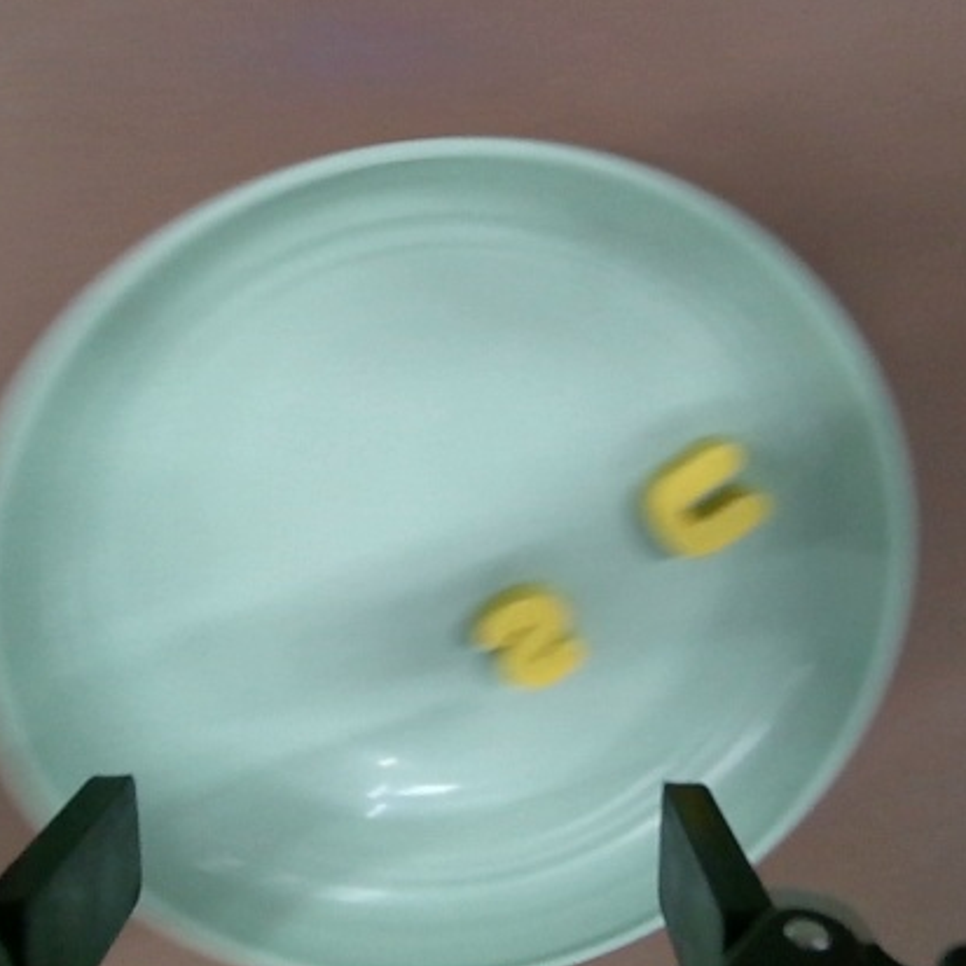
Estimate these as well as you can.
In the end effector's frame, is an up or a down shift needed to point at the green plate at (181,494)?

Up.

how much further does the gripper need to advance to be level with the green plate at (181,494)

3.9 cm forward.

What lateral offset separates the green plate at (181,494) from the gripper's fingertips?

5.1 cm to the left.

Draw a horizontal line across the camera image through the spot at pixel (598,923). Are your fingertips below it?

No.

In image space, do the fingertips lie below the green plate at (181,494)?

Yes.

